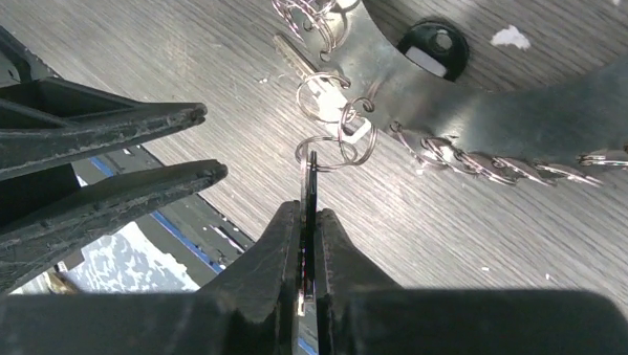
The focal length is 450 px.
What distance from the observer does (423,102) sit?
0.154 m

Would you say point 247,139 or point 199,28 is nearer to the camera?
point 199,28

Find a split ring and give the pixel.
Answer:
(324, 152)

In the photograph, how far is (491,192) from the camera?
0.163 meters

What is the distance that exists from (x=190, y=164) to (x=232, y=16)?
0.073 meters

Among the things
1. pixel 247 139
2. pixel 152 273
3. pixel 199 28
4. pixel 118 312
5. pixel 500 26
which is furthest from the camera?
pixel 152 273

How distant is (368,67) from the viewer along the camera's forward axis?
16.0 cm

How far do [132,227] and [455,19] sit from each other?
325 mm

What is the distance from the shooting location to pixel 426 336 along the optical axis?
0.107 ft

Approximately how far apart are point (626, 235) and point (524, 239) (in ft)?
0.106

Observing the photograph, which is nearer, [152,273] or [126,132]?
[126,132]

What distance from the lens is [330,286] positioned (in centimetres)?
7.9

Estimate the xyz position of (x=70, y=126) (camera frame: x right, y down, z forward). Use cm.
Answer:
(-7.1, -1.5, 13.3)

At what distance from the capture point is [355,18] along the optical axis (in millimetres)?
153

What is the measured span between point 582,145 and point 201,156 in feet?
0.639

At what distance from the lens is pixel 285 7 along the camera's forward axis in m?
0.168

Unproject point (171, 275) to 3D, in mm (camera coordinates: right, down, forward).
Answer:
(-121, 83, 389)

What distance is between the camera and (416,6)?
5.50 inches
